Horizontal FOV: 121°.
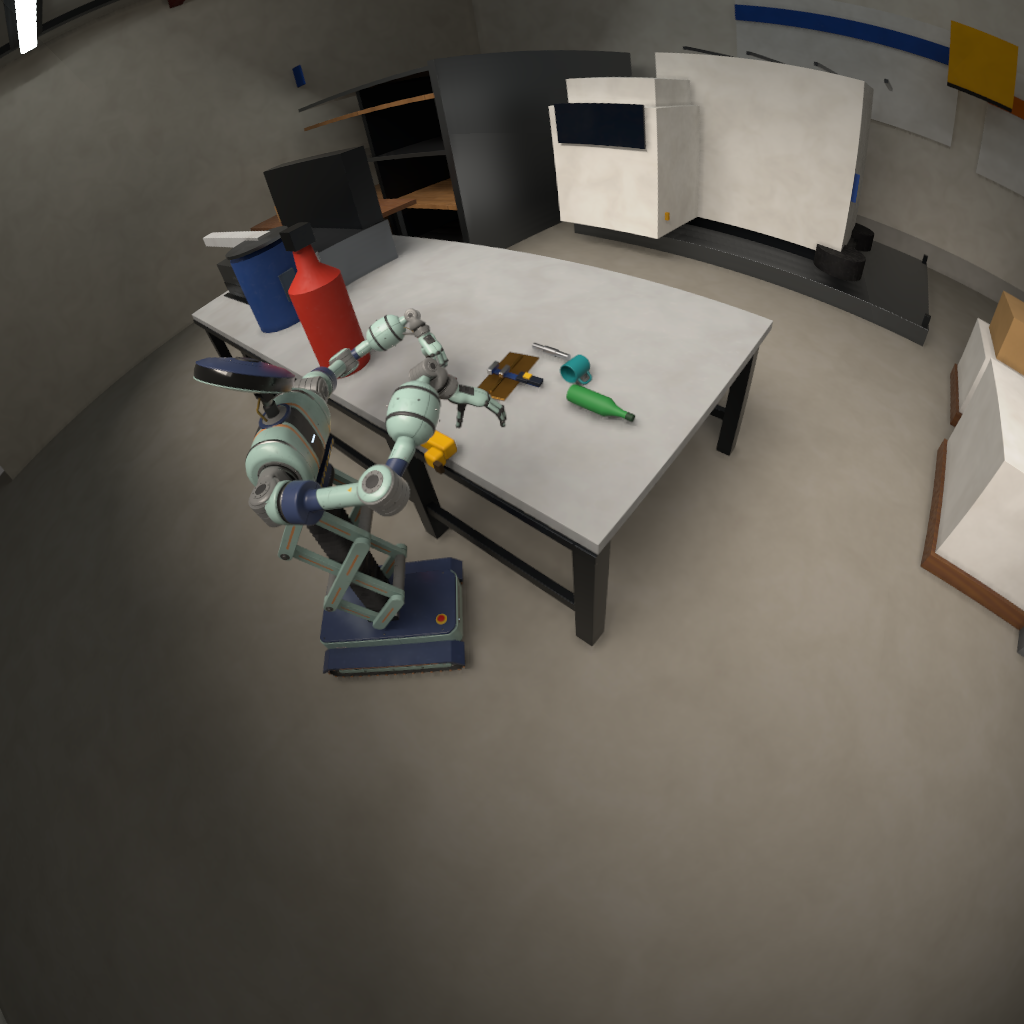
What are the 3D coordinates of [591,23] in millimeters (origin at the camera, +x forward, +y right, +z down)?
(4650, 1229, -7550)

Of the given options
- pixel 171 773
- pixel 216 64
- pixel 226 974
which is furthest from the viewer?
pixel 216 64

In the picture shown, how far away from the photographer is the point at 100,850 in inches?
56.70

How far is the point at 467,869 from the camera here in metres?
1.469

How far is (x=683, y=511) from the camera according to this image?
2373 mm

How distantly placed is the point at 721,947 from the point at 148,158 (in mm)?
8402

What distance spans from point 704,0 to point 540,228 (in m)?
4.480

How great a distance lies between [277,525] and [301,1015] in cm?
201.4

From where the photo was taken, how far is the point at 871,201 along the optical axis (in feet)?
13.955

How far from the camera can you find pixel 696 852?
139.2 centimetres

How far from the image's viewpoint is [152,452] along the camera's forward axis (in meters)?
3.491

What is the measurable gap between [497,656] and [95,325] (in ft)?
21.316

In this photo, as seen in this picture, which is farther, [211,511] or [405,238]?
[405,238]

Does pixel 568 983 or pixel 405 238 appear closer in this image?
pixel 568 983

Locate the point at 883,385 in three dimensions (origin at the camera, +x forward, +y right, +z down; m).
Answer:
(2.811, 2.810, -0.957)

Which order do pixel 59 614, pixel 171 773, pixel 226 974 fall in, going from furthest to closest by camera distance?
pixel 59 614, pixel 171 773, pixel 226 974

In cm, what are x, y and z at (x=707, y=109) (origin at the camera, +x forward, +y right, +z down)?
(334.0, 194.2, -399.8)

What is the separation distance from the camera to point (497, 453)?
1.583m

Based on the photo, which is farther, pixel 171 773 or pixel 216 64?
pixel 216 64

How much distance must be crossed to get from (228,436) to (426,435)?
315.7 cm

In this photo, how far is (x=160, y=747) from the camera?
1843 millimetres

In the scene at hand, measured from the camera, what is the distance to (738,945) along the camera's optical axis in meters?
1.115

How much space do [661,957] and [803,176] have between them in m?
5.707
